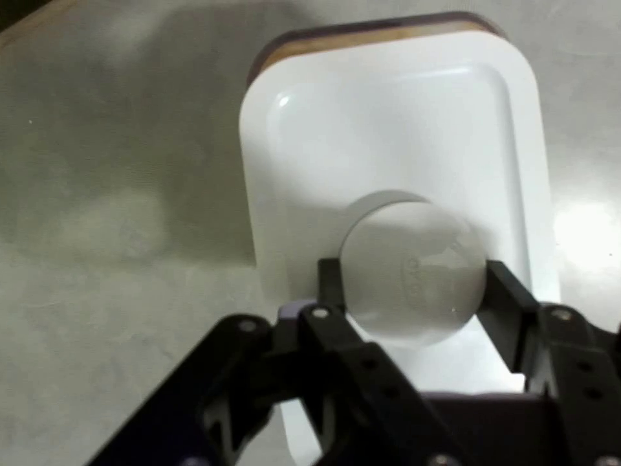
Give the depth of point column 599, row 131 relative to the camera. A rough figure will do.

32 centimetres

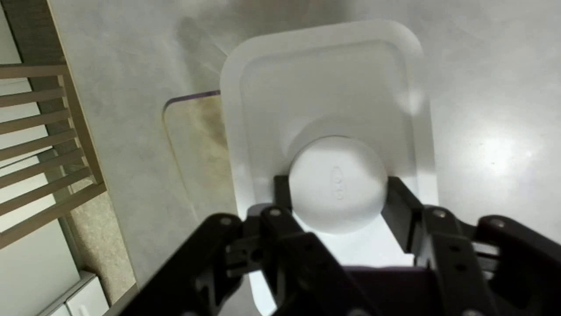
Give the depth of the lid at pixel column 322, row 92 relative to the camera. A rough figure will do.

17 centimetres

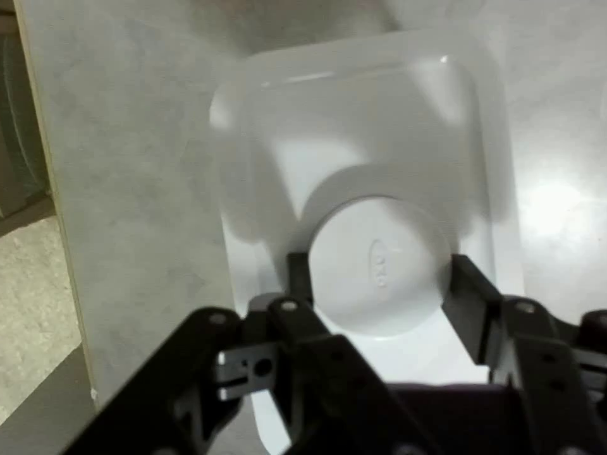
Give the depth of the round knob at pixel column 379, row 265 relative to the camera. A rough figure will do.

17 centimetres

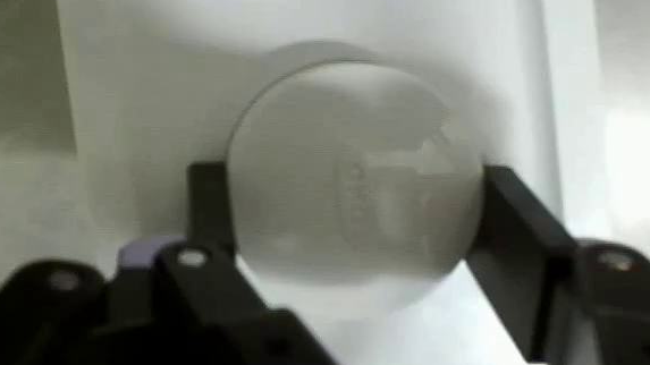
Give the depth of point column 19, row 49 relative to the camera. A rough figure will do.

34 centimetres

